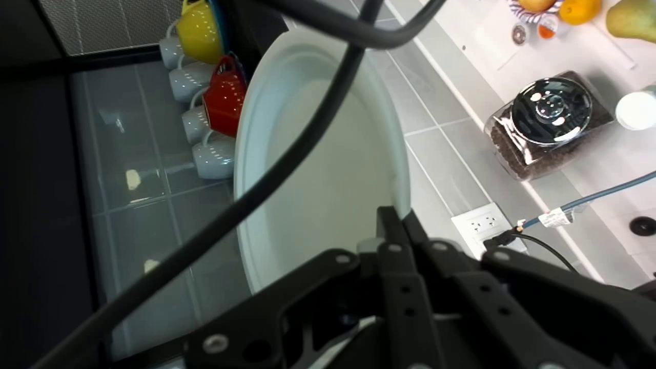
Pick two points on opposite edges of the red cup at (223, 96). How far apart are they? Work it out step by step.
Physical size ≈ 10.4 cm
Edges: (216, 130), (232, 57)
Size in the image = √((232 − 216)² + (130 − 57)²) = 75 px
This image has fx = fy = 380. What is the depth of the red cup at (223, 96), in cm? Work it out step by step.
Distance from the camera = focal length × physical size ÷ size in the image = 380 × 10.4 ÷ 75 = 52.7 cm
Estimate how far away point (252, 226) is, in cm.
27.1
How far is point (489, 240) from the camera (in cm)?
75.5
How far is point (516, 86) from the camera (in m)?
0.928
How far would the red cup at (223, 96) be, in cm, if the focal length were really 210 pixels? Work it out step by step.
Distance from the camera = focal length × physical size ÷ size in the image = 210 × 10.4 ÷ 75 = 29.1 cm
